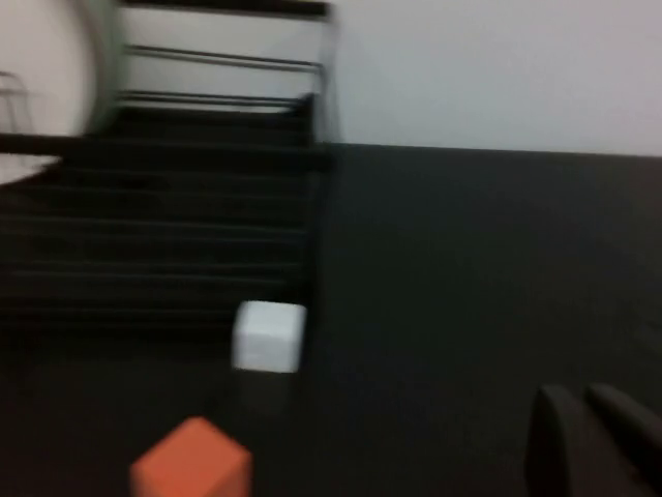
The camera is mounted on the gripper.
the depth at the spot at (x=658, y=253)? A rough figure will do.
~53 centimeters.
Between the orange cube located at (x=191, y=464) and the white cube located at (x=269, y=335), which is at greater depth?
The white cube.
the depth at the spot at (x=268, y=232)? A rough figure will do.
~50 centimeters.
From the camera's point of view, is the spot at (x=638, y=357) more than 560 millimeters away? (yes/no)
No.
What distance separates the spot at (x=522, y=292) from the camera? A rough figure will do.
~48 centimeters.
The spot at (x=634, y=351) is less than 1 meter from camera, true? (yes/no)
Yes.
